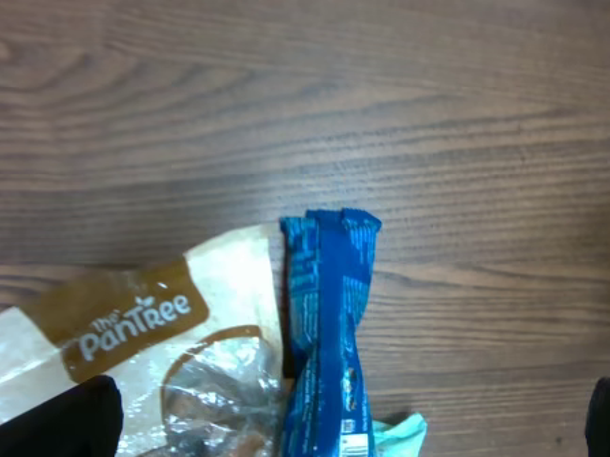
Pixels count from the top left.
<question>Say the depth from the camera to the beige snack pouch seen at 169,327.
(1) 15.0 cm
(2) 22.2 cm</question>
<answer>2</answer>
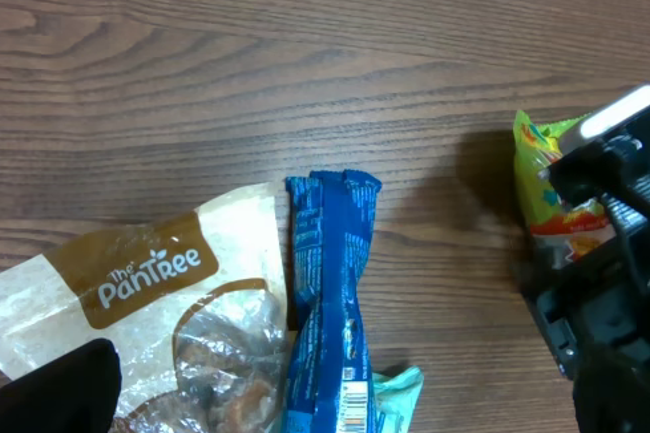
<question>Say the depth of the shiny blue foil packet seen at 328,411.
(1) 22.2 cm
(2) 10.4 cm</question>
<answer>1</answer>
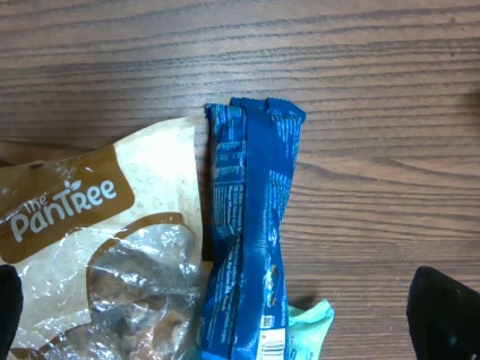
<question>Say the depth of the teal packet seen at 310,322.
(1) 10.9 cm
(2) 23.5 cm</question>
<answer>2</answer>
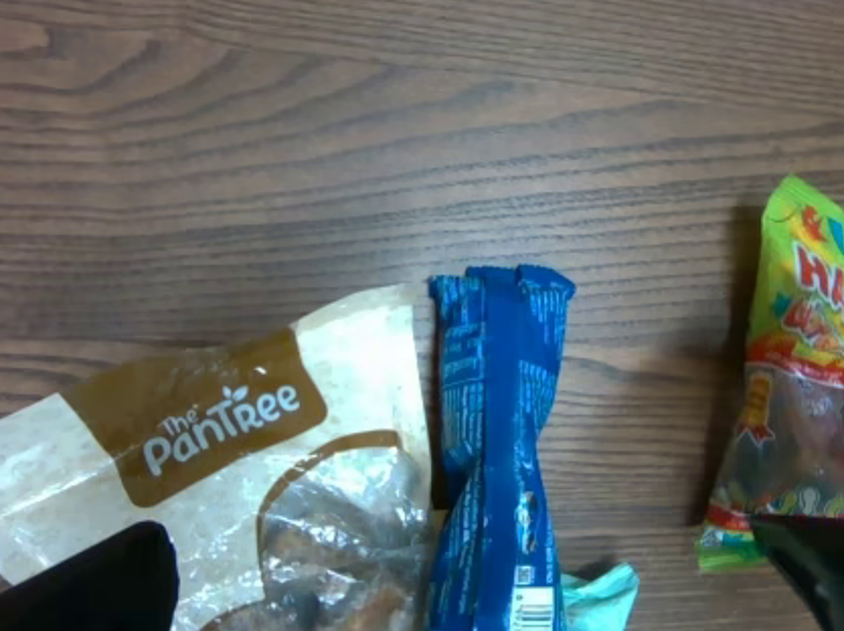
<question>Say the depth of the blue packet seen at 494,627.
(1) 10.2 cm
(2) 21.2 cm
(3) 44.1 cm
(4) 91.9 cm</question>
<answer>2</answer>
